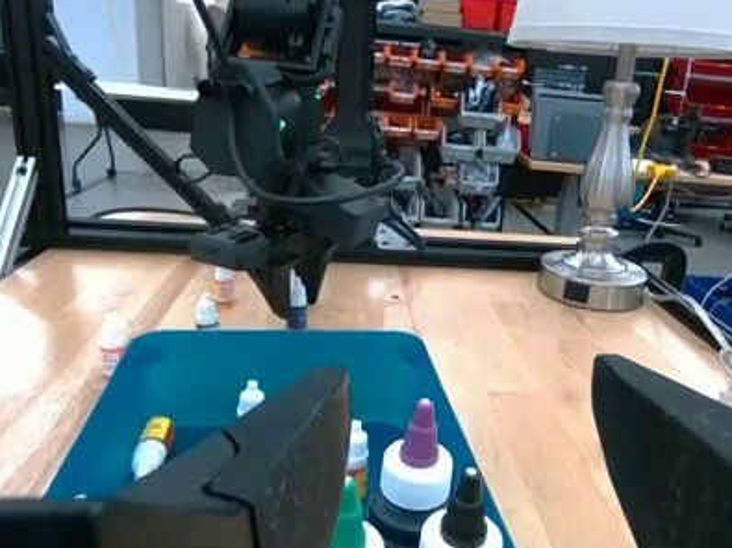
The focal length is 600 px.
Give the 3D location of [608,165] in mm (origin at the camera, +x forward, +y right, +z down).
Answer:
(667, 278, -124)

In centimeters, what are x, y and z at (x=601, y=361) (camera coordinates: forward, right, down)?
(10.1, 4.1, 1.5)

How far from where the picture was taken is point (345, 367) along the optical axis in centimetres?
41.5

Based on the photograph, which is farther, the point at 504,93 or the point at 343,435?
the point at 504,93

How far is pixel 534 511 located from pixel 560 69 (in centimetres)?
239.5

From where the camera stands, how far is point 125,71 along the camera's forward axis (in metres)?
4.592

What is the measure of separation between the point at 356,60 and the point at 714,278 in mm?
2654

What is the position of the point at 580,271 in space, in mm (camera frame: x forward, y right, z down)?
(675, 248, -3)

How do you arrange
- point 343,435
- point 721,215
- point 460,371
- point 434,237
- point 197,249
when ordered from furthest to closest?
point 721,215, point 434,237, point 460,371, point 197,249, point 343,435

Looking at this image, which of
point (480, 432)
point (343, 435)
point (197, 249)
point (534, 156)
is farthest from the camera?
point (534, 156)

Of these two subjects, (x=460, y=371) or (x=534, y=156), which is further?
(x=534, y=156)

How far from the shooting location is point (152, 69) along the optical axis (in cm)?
461.6

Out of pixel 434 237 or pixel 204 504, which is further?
pixel 434 237

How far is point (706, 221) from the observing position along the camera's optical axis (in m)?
3.905

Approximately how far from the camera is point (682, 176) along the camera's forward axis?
224.3 centimetres

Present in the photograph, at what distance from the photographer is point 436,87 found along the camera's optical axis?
2.238 m

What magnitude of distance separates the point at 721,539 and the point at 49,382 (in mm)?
486

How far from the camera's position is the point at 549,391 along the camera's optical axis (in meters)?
0.483

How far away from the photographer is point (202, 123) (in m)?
0.407

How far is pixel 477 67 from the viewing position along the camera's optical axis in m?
2.169

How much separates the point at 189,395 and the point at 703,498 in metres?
0.374

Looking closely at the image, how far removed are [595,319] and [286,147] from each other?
0.390 m

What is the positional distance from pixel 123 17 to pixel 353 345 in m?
4.850
